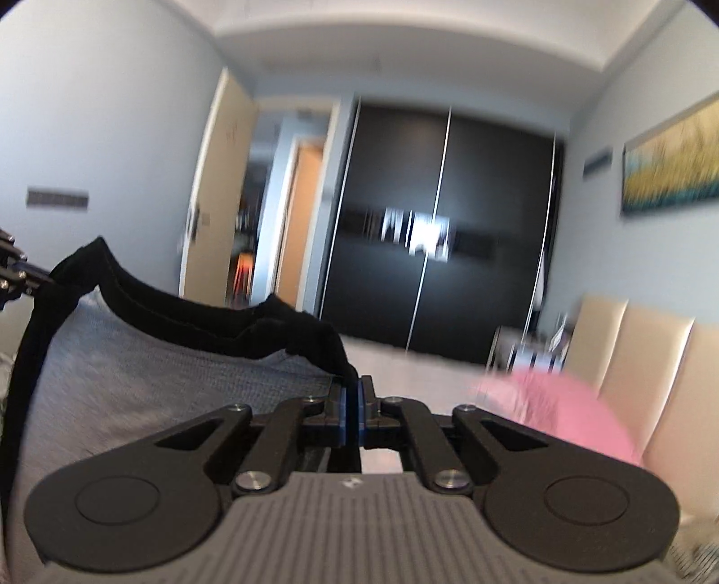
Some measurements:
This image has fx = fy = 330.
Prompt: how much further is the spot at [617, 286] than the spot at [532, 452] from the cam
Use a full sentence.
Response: The depth of the spot at [617, 286] exceeds that of the spot at [532, 452] by 1.23 metres.

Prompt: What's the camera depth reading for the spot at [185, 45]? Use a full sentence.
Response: Relative to the camera, the spot at [185, 45] sits at a depth of 1.58 metres.

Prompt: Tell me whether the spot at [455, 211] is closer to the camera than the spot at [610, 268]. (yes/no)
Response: No

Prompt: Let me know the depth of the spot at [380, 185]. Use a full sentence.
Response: The spot at [380, 185] lies at roughly 2.42 metres from the camera.

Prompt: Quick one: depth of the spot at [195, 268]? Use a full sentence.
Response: From where the picture was taken, the spot at [195, 268] is about 2.11 metres away.

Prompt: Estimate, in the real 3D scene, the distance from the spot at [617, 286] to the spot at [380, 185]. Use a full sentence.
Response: In the real scene, the spot at [617, 286] and the spot at [380, 185] are separated by 1.78 metres, point to point.

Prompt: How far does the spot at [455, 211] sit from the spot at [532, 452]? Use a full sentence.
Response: Measured in 3D, the distance from the spot at [532, 452] to the spot at [455, 211] is 2.50 metres.

